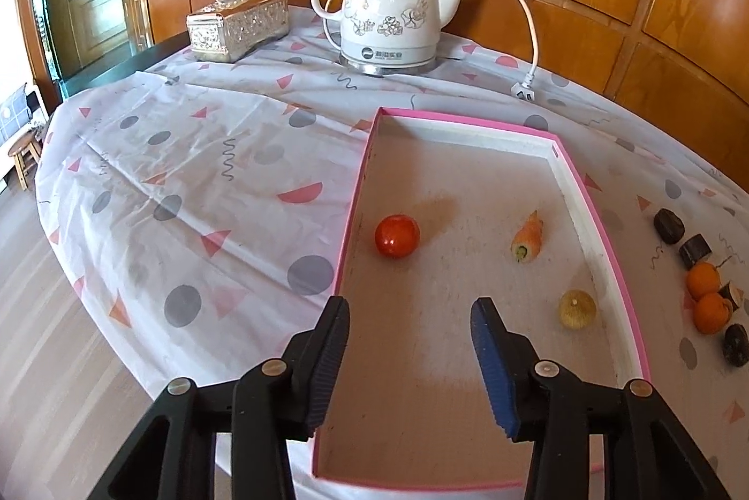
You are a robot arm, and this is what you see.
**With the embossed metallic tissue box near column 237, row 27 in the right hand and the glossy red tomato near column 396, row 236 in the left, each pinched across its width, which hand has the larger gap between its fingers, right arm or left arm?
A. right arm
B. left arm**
A. right arm

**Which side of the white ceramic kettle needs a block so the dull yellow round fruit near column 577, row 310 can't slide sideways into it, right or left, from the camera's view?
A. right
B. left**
A. right

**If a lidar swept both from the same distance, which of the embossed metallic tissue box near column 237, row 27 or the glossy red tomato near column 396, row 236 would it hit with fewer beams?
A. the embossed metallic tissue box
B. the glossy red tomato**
B. the glossy red tomato

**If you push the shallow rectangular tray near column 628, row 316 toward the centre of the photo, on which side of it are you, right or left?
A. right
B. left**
A. right

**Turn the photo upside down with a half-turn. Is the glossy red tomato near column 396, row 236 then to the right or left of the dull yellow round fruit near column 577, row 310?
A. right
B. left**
A. right

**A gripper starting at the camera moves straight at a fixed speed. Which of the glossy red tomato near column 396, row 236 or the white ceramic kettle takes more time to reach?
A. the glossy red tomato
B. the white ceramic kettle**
B. the white ceramic kettle

